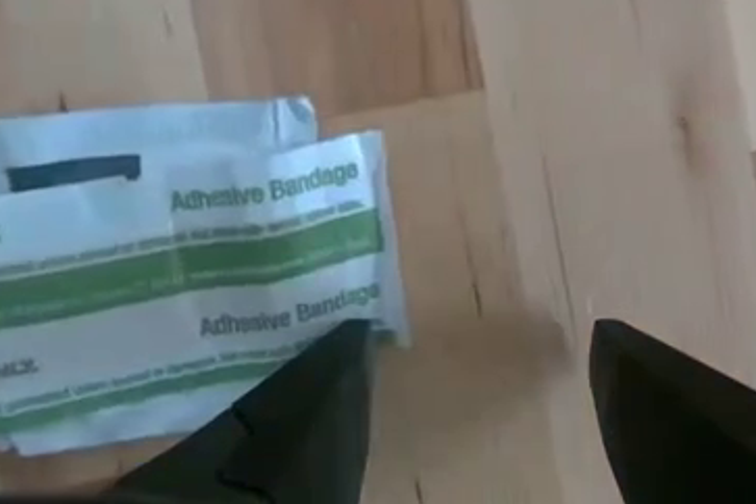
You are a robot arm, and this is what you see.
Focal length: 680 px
In the camera on the hand, the green-and-white bandage packet at (19, 311) is how much up or down from the gripper center line? up by 1.2 cm
In the photo, does the green-and-white bandage packet at (19, 311) appear to the left of the hand? (yes/no) yes
Say the depth of the green-and-white bandage packet at (19, 311). approx. 9.4 cm
